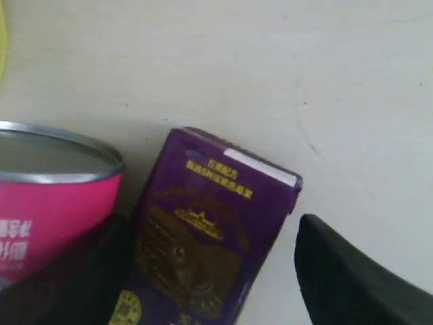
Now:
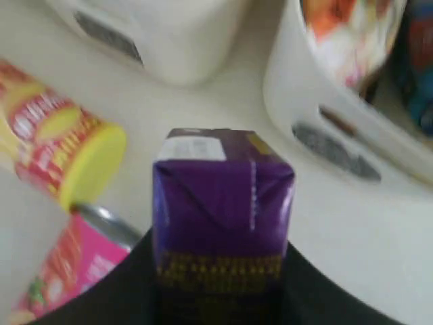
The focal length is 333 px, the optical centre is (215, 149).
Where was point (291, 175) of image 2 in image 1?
moved
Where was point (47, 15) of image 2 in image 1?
out of view
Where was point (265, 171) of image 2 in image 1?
moved
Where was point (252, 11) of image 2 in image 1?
out of view
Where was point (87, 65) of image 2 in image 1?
out of view
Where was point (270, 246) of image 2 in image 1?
on the gripper
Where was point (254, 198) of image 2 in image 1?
moved
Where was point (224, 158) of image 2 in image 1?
moved
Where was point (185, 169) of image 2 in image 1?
moved
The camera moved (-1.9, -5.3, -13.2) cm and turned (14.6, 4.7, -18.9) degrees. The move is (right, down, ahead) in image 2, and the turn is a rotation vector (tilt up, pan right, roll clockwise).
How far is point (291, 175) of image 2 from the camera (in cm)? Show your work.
In image 1: it moved, so can't triangulate
Estimated depth: about 7.1 cm
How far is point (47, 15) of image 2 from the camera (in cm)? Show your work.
In image 1: out of view, so can't triangulate
Estimated depth: about 29.0 cm
